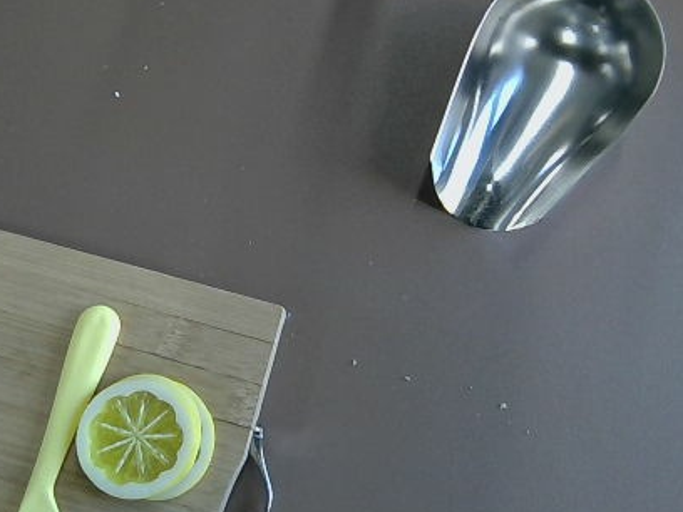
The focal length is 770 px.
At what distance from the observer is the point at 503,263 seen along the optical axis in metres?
0.438

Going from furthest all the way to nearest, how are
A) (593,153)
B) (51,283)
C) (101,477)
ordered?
(593,153), (51,283), (101,477)

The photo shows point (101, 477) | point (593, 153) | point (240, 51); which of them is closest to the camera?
point (101, 477)

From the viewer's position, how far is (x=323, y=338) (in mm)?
421

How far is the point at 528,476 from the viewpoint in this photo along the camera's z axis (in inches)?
16.25

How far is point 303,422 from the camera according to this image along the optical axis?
0.410 metres

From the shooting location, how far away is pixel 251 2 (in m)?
0.465

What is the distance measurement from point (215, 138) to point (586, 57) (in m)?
0.212

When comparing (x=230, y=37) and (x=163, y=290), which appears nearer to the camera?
(x=163, y=290)

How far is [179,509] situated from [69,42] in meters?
0.277

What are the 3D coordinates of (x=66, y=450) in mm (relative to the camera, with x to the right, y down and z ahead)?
(-137, 98, 378)

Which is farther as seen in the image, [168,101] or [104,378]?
[168,101]

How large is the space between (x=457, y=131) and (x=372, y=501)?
202 mm

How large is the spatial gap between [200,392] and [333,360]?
74mm

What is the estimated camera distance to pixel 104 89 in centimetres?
44.6

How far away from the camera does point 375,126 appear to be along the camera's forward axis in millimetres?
452

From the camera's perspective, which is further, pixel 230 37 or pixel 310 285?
pixel 230 37

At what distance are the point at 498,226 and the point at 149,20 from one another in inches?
9.39

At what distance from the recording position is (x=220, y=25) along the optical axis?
460 millimetres

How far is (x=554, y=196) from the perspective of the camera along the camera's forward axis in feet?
1.417

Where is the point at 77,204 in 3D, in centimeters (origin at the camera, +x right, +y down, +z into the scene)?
(-15.0, -2.9, 42.9)

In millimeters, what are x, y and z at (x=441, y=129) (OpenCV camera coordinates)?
(54, -69, 430)

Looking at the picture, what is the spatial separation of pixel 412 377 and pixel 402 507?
0.067 m
